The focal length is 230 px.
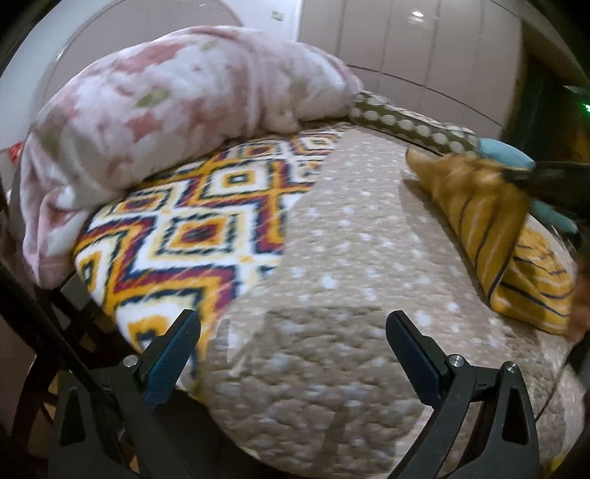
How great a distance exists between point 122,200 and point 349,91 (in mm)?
631

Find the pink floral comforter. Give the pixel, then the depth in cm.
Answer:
[166,107], 24.0 cm

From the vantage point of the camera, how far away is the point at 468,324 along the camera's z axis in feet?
0.539

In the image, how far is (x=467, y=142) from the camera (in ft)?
1.429

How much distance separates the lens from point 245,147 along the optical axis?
0.396 m

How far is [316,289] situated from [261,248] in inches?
2.82

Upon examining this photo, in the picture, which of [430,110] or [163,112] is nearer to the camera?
[163,112]

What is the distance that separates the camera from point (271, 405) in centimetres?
11.3

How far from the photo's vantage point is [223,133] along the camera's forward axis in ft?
1.222

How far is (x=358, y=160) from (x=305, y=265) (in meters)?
0.283

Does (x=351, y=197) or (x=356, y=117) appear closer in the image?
(x=351, y=197)

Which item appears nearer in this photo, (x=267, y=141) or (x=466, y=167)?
(x=466, y=167)

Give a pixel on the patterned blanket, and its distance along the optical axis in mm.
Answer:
[192, 236], 218 mm

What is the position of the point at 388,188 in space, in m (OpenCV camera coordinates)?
(0.149, -0.091, 0.328)

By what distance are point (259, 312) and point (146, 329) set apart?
0.297ft

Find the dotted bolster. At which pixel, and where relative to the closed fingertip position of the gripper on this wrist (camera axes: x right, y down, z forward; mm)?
[413,125], offset (335, -371, 371)

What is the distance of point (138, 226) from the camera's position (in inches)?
8.29

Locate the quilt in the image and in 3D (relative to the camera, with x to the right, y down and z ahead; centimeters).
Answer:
(350, 258), at (5.5, 1.2, 21.4)

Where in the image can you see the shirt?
(490,221)

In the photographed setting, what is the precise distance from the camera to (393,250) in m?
0.230

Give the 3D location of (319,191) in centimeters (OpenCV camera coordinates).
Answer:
(3.4, -7.4, 29.5)

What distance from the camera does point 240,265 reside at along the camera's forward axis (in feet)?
0.654
